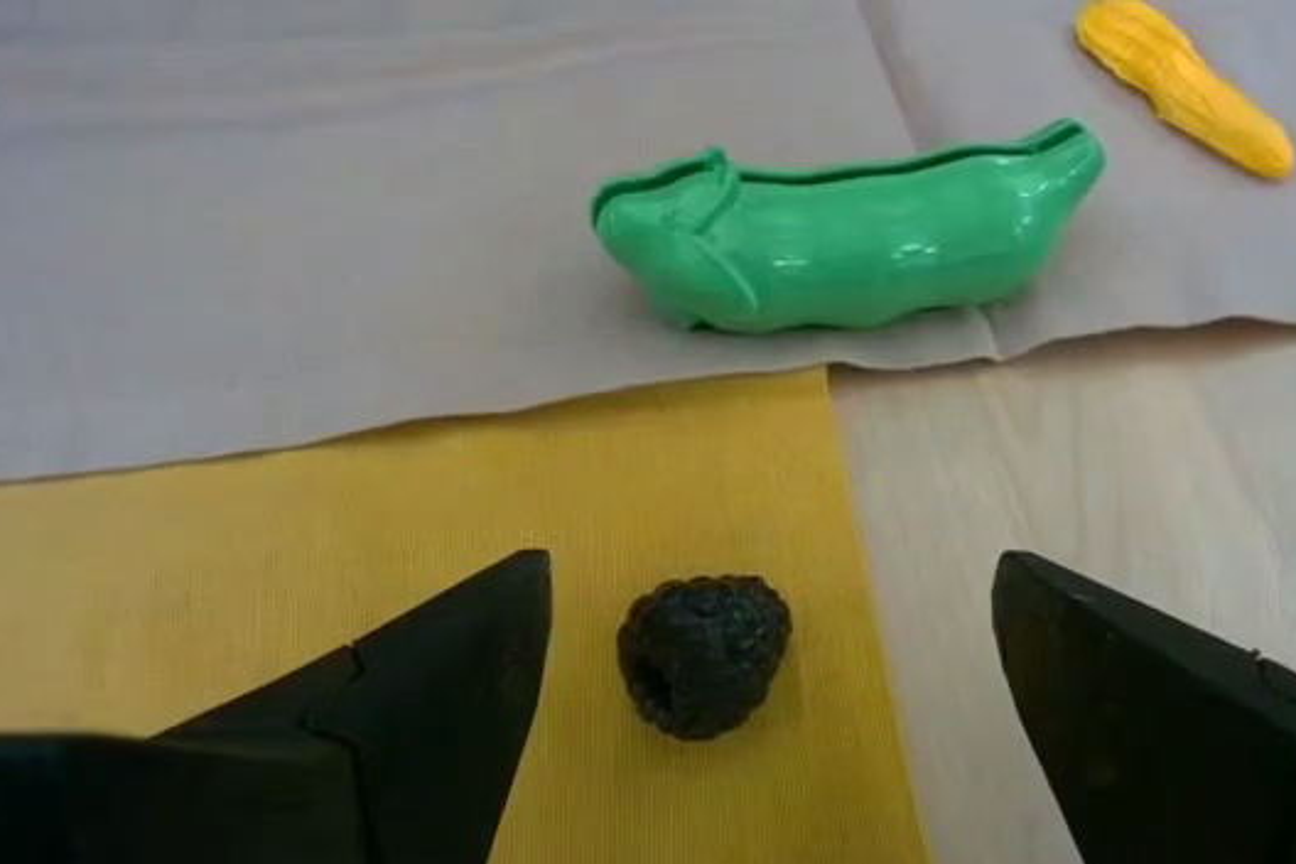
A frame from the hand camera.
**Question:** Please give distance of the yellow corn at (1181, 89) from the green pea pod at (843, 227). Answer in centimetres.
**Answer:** 11.3 cm.

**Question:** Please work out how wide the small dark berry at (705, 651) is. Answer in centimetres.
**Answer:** 2.5 cm.

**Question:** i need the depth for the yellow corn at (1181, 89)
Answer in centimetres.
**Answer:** 18.9 cm.

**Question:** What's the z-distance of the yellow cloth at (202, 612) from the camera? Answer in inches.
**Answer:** 5.0 in.

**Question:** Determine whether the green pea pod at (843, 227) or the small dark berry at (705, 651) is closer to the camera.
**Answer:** The small dark berry.

